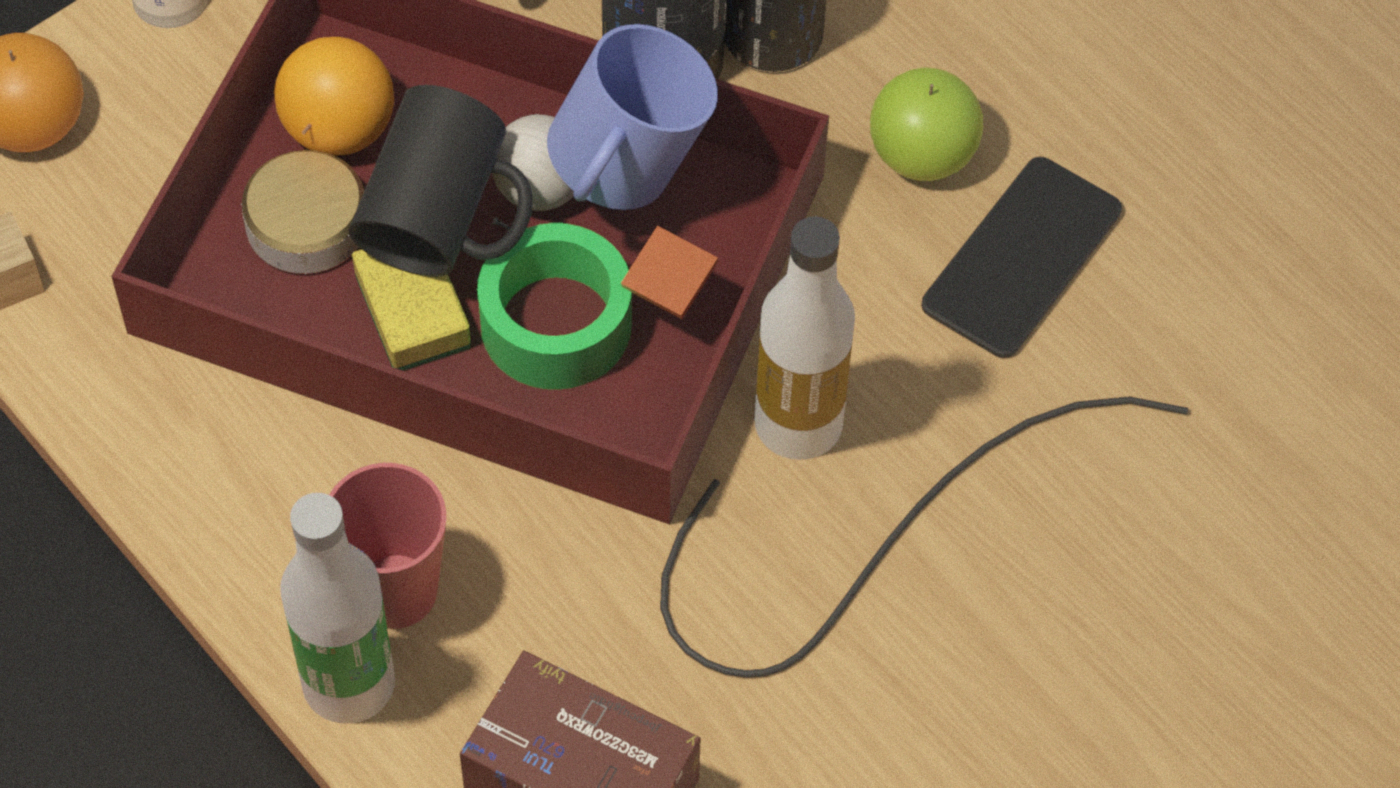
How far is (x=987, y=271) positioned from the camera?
2.168 metres

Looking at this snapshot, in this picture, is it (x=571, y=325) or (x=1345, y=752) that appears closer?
(x=1345, y=752)

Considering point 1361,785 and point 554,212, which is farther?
point 554,212

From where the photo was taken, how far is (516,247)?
2.121 m

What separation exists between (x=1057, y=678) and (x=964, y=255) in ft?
1.057

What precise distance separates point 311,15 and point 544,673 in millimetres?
588

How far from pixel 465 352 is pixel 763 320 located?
0.812 ft

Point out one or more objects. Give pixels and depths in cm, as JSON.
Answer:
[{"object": "phone", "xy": [1021, 257], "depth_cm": 217.4}, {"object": "tile", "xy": [669, 272], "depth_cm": 210.0}]

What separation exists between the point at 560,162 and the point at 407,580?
0.333 m

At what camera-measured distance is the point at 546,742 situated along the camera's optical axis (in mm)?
1921

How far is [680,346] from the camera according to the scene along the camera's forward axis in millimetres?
2140

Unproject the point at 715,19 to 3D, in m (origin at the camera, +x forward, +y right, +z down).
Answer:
(2.182, 0.011, -0.262)

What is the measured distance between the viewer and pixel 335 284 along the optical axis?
7.088 feet

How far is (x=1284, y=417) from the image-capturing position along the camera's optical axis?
2124 millimetres

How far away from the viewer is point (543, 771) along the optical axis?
1912 millimetres

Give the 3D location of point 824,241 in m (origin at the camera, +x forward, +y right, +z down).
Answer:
(1.914, 0.076, -0.094)

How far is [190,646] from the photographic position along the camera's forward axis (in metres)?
2.802
